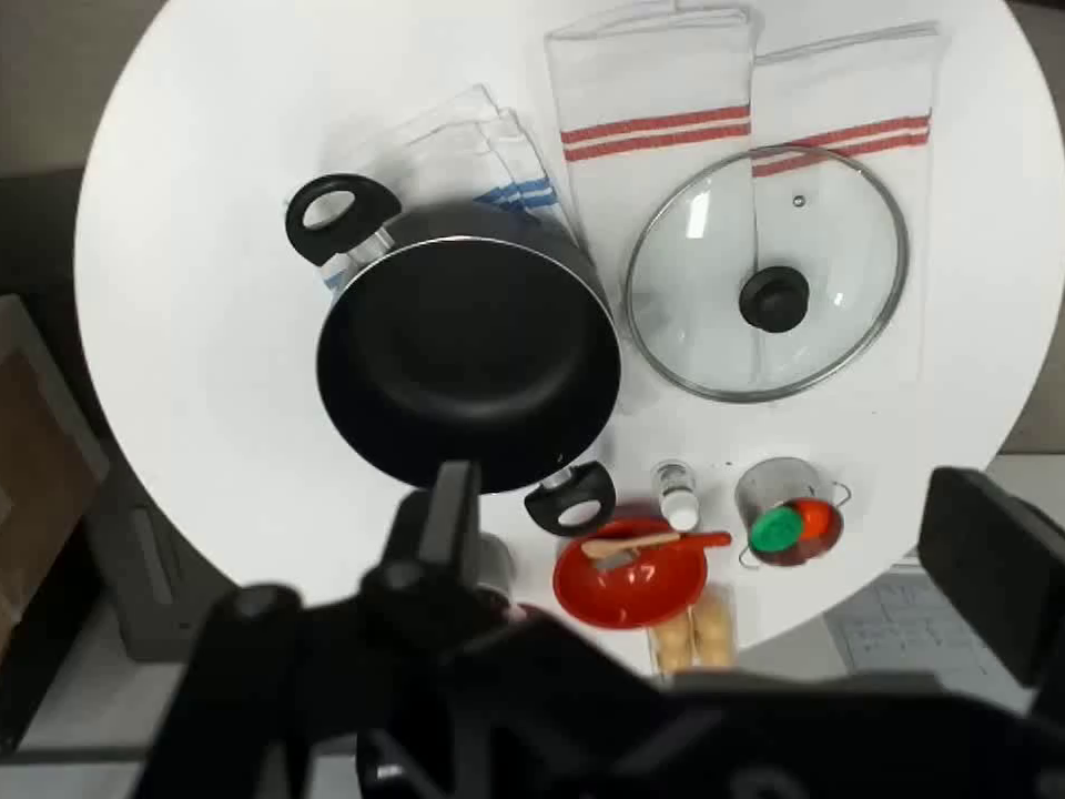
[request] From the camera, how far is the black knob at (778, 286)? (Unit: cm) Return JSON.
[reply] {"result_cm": 69.5}
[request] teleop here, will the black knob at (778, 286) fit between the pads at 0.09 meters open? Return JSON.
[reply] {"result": true}
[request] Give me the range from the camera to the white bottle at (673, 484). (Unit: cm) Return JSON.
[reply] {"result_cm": 83.6}
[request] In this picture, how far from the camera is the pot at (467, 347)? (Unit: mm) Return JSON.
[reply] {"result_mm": 760}
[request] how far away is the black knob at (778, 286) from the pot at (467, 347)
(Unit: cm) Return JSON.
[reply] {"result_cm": 28.3}
